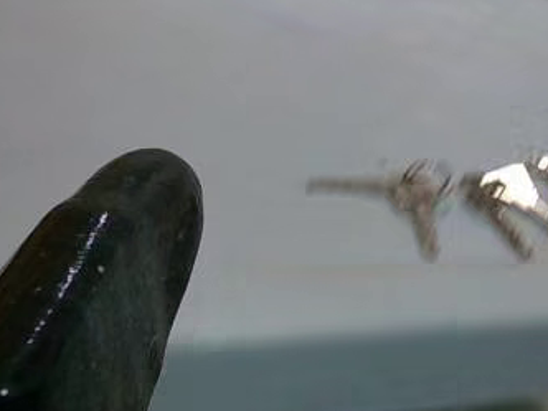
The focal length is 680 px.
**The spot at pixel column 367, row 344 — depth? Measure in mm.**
Around 226 millimeters.

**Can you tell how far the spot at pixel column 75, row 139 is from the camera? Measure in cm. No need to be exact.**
Around 34 centimeters.

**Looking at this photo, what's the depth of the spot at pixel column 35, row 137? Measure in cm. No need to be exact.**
Around 33 centimeters.

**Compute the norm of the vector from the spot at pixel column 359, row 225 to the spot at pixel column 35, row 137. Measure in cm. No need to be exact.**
Around 16 centimeters.

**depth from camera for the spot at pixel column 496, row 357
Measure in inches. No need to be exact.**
Around 9 inches.

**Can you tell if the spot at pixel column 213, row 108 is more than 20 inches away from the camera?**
No.

